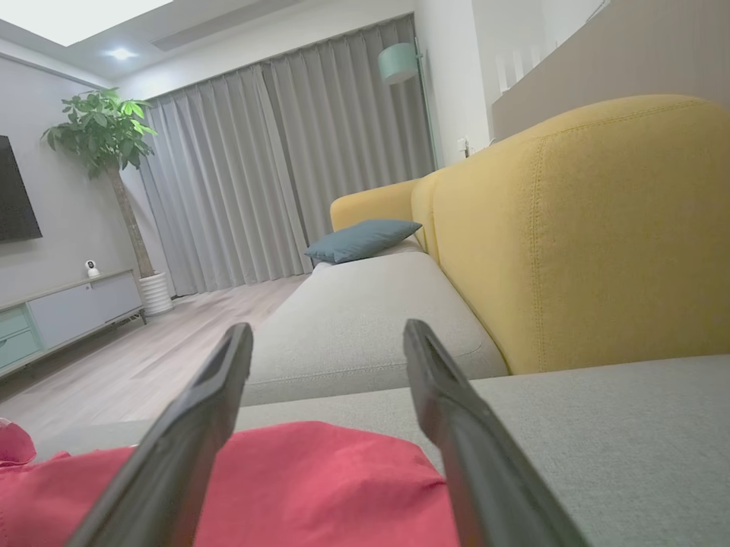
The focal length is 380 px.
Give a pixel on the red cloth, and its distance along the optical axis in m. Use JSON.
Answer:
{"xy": [323, 479], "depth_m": 0.205}

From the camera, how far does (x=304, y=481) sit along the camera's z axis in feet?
0.667

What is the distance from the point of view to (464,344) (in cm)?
67.7

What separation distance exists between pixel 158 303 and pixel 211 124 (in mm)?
1862

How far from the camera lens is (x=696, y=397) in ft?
1.199

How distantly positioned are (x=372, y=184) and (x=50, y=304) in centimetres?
280.3

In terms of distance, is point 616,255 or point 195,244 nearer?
point 616,255

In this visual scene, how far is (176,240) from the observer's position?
395.4cm

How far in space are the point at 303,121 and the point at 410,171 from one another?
3.711 ft

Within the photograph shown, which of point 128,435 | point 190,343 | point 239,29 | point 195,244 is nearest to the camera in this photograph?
point 128,435

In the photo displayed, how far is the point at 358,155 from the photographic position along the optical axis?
370.3cm

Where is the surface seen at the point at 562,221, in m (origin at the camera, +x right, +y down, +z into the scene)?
(0.260, -0.068, 0.532)

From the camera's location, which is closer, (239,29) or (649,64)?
(649,64)

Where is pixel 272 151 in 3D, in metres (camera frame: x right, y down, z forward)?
(-0.916, -1.202, 3.724)

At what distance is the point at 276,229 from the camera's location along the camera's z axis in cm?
386.2

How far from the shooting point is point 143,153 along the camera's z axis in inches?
122.58

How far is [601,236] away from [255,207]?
3.665m

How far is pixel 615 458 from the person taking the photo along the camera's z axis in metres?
0.297
